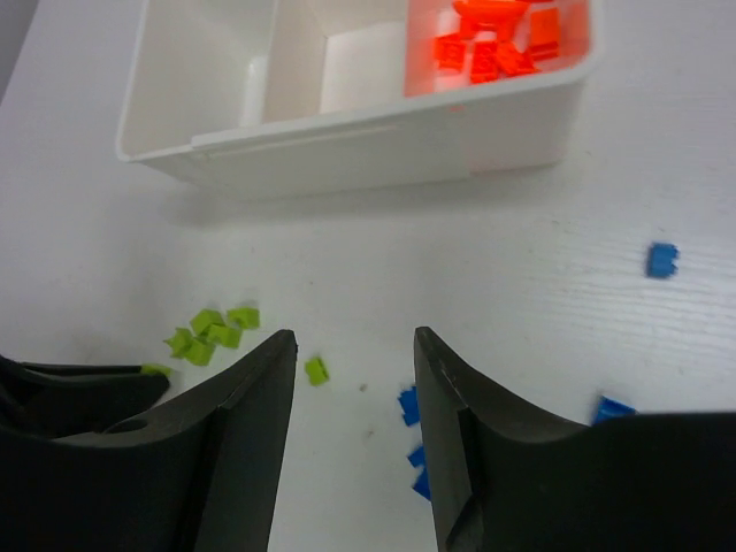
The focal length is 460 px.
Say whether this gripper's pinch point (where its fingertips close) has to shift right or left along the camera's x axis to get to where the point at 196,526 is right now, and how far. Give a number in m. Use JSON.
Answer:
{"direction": "left", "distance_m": 0.021}

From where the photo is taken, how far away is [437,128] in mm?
209

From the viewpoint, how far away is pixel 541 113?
197mm

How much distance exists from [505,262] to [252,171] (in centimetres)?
15.7

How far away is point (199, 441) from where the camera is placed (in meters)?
0.07

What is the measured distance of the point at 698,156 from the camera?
230 mm

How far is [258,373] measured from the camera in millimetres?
103

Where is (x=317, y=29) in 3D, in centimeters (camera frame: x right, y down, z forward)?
(-3.7, -17.9, 32.3)

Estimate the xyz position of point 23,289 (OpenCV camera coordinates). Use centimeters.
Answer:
(-33.2, 0.9, 43.0)

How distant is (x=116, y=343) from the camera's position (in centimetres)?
36.6

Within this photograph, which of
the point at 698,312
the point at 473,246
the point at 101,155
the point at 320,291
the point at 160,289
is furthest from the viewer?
the point at 101,155

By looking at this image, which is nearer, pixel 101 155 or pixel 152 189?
pixel 152 189

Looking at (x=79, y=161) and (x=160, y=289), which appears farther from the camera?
(x=79, y=161)

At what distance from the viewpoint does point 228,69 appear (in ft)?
1.15

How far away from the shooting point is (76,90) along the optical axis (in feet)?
1.53

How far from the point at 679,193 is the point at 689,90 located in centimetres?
5.8

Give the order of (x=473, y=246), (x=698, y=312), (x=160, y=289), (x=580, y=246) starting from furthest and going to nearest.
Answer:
(x=160, y=289)
(x=473, y=246)
(x=580, y=246)
(x=698, y=312)

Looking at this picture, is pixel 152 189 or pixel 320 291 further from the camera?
pixel 152 189

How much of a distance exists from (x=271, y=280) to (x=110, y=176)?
0.707 feet

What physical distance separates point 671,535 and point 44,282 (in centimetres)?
50.8

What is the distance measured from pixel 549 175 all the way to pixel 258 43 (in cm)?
24.4

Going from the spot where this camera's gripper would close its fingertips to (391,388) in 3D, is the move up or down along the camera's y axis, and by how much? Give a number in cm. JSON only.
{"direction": "down", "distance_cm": 4.5}

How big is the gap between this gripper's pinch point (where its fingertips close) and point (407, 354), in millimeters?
126

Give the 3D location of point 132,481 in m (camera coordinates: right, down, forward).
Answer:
(-0.026, 0.022, 0.050)

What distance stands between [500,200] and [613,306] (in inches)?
3.32

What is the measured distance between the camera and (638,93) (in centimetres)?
24.7

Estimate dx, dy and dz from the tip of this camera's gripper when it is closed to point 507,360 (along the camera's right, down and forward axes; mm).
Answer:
(80, 25, 97)
